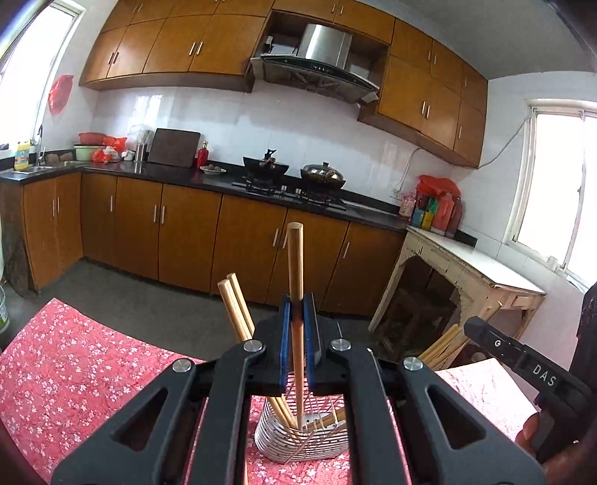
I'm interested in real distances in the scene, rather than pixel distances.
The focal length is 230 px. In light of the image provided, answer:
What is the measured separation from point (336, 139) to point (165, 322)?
1.75 meters

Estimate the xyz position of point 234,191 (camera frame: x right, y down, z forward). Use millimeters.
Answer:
(-348, -276, 1204)

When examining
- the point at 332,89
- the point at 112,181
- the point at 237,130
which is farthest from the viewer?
the point at 237,130

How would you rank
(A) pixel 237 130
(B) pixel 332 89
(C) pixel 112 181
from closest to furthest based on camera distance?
(C) pixel 112 181 < (B) pixel 332 89 < (A) pixel 237 130

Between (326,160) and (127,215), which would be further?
(326,160)

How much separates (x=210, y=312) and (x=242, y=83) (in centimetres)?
153.4

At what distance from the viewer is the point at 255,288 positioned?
142.8 cm

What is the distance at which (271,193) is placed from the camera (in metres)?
1.30

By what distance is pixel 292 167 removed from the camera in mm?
1731

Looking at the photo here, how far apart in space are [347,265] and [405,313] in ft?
1.62

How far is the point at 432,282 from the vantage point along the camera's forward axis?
1.53 meters

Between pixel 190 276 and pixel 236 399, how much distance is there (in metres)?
1.48

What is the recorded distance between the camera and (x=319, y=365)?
2.78 inches

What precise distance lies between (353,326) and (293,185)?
42.15 inches

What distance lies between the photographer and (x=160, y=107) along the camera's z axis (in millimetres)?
1426

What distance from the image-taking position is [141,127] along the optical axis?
4.598 ft

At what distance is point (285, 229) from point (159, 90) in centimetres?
164.4

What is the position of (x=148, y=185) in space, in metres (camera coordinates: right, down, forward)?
(-0.876, -0.336, 1.118)

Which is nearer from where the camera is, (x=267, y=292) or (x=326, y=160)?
(x=267, y=292)

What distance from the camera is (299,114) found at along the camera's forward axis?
1597 mm

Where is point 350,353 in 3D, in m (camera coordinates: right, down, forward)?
(0.018, 0.038, 0.072)

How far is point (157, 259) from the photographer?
128.6 cm
